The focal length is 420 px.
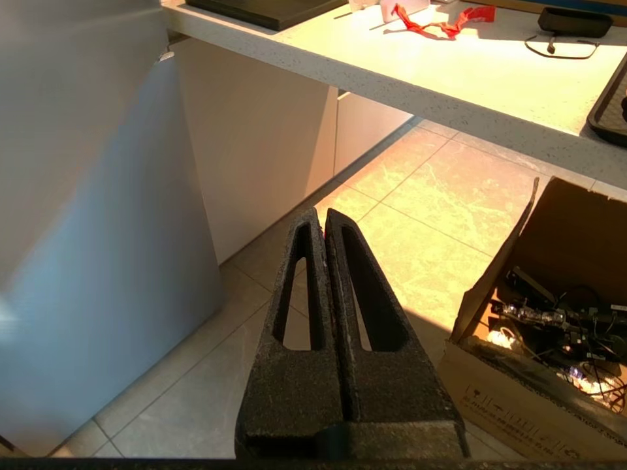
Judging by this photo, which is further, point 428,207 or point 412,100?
point 428,207

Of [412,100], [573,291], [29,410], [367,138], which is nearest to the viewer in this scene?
[412,100]

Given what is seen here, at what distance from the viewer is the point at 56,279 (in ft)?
2.452

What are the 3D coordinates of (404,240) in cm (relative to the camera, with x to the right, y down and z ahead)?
(30.5, 1.9, 144.1)

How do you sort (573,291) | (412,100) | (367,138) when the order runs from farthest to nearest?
1. (367,138)
2. (573,291)
3. (412,100)

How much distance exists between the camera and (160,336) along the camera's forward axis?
1.054 meters

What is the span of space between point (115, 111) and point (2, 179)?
20.6 cm

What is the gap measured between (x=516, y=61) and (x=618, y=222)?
638mm

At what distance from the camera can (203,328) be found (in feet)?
3.926

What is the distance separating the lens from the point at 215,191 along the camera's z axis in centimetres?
107.8

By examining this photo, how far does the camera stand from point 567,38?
637 millimetres

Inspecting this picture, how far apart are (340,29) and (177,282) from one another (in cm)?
67.7

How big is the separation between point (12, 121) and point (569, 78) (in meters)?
0.765

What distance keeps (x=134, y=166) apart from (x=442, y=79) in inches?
21.88

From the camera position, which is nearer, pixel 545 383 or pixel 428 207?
pixel 545 383

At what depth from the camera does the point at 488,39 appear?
0.634m

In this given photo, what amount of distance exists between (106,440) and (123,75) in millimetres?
845

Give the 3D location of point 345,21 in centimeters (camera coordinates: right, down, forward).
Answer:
(5.2, -34.8, 68.9)

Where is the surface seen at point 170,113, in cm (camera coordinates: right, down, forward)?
(-27.4, -23.2, 78.9)

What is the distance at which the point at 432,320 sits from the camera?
4.039ft

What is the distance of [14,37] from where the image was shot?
1.764ft

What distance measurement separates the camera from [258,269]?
1337 millimetres

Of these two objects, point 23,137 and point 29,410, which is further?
point 29,410
